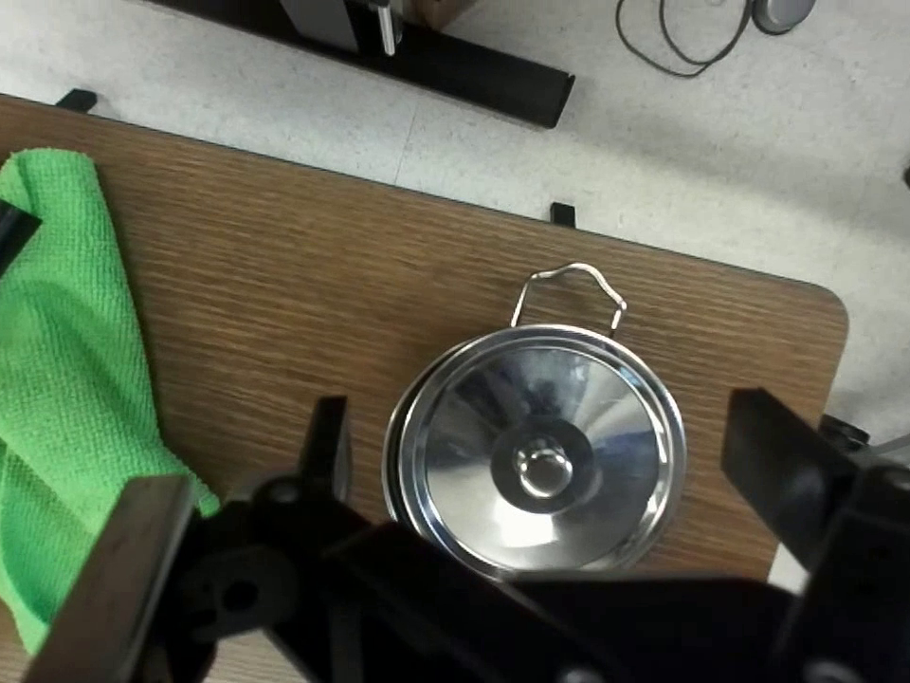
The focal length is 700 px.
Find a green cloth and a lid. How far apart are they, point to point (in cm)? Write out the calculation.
Green cloth: at (17, 406), depth ≈ 23.4 cm
Lid: at (539, 444), depth ≈ 26.4 cm
Gap across the image ≈ 18.1 cm
Depth gap = 26.4 − 23.4 = 3.0 cm
Distance = √(gap across the image² + depth gap²) = √(18.1² + 3.0²) = 18.3 cm
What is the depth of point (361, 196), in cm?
26.5
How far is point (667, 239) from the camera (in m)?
0.962
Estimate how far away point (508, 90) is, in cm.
90.6
